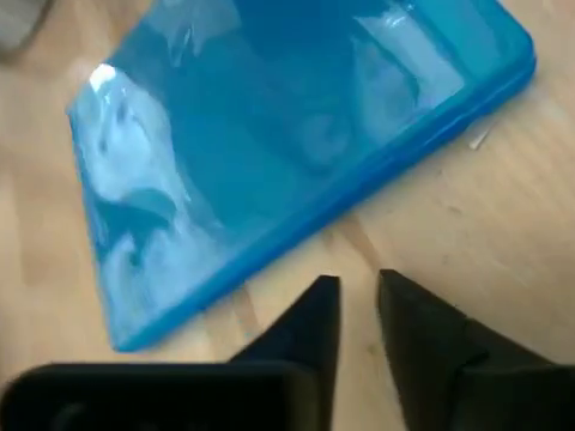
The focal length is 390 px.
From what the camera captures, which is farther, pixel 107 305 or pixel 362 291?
pixel 107 305

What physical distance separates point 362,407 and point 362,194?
61 millimetres

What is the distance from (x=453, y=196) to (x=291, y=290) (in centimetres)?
5.8

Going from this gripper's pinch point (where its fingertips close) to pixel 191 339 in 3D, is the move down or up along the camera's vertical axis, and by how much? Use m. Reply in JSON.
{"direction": "down", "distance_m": 0.027}

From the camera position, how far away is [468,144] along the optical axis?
0.102 m

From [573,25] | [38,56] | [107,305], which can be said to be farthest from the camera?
[38,56]

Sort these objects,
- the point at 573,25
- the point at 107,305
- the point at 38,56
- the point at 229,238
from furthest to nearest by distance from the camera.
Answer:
the point at 38,56
the point at 107,305
the point at 229,238
the point at 573,25

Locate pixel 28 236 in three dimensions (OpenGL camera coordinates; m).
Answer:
(-0.150, -0.012, -0.239)

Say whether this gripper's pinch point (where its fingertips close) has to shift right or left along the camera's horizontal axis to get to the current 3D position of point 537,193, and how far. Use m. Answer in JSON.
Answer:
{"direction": "right", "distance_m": 0.041}

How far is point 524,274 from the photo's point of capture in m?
0.089

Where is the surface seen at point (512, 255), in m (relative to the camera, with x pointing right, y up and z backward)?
(0.056, -0.010, -0.091)

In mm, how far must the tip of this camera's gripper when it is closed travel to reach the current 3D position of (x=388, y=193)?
28

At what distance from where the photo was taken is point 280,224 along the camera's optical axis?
126 millimetres

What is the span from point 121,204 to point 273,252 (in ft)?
0.277

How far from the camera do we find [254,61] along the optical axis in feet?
0.475

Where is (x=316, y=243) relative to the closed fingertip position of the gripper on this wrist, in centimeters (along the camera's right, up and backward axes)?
(-1.1, 1.0, -1.7)

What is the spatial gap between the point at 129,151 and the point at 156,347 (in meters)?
0.086

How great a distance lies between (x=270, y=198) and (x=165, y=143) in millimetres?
62

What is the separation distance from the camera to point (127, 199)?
17.5 cm

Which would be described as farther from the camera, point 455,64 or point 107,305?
point 107,305

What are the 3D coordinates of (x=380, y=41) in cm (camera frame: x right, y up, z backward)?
(2.8, 5.3, -11.6)

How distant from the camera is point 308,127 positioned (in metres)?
0.126

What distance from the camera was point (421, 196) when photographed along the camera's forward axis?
10.7cm

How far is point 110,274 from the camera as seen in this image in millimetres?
173

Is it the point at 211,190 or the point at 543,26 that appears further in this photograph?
the point at 211,190

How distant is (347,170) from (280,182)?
2.4cm

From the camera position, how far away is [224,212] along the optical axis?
0.461ft
